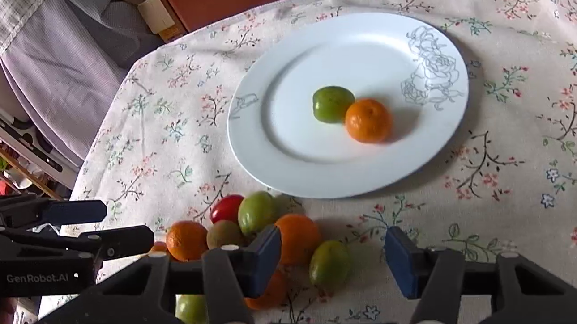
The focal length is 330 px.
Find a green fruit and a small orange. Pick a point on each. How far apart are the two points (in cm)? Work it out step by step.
Green fruit: at (332, 101), depth ~ 24.1 cm
Small orange: at (369, 121), depth ~ 22.2 cm
Offset across the image ~ 3.0 cm
Depth offset = 24.1 - 22.2 = 1.9 cm
Straight-line distance = sqrt(offset across the image**2 + depth offset**2) = sqrt(3.0**2 + 1.9**2) = 3.6 cm
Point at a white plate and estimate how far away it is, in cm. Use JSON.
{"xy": [397, 61], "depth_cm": 28.1}
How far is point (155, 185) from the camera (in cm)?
28.8
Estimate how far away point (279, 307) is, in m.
0.192
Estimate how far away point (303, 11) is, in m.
0.355
